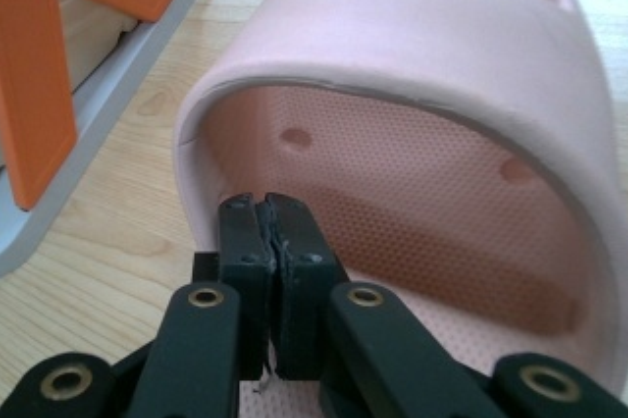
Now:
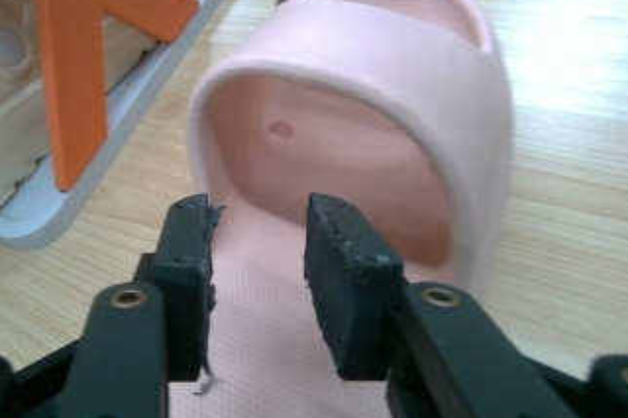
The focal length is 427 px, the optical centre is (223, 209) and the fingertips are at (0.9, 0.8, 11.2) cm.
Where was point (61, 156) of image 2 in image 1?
[18, 169]
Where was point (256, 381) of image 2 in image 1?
out of view
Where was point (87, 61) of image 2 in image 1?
[42, 52]
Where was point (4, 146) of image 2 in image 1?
out of view
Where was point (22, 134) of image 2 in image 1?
out of view
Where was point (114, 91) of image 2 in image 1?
[88, 82]
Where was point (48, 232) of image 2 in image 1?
[9, 258]
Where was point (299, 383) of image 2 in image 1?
out of view
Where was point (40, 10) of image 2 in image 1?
out of view
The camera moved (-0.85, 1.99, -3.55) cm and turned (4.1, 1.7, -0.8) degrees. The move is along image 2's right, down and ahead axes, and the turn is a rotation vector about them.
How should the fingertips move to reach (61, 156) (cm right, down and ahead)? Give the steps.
In image 1: (18, 169)
Lens distortion: small
With the camera's turn undone = (18, 169) rotated by (-4.1, -1.7, 0.8) degrees = (4, 196)
Parallax in x = 4 − 61 = -57 px
Pixels from centre = 4 − 223 = -219 px
Depth = (focal length × move right − pixels from centre × move ahead) / parallax = (427 × (-0.85) − (-219) × (-3.55)) / (-57) = (-362.95 − 777.45) / (-57) = -1140.4 / (-57) = 20.0 cm
Right of the camera = (x − centre x) × depth / focal length = (61 − 223) × 20.0 / 427 = -7.6 cm
Down from the camera = (y − centre y) × depth / focal length = (156 − 209) × 20.0 / 427 = -2.5 cm
Offset = (right, down, depth) − fingertips = (-7.6, -2.5, 20.0) − (0.9, 0.8, 11.2) = (-8.5, -3.3, 8.8) cm
Would closing now pinch that exact spot? no
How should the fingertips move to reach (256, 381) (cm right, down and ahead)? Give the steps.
In image 1: out of view, so can't triangulate
Depth ≈ 14.9 cm
Right of the camera = (x − centre x) × depth / focal length = (256 − 223) × 14.9 / 427 = 1.2 cm
Down from the camera = (y − centre y) × depth / focal length = (381 − 209) × 14.9 / 427 = 6.0 cm
Offset = (right, down, depth) − fingertips = (1.2, 6.0, 14.9) − (0.9, 0.8, 11.2) = (0.3, 5.2, 3.7) cm
Would closing now pinch that exact spot? no
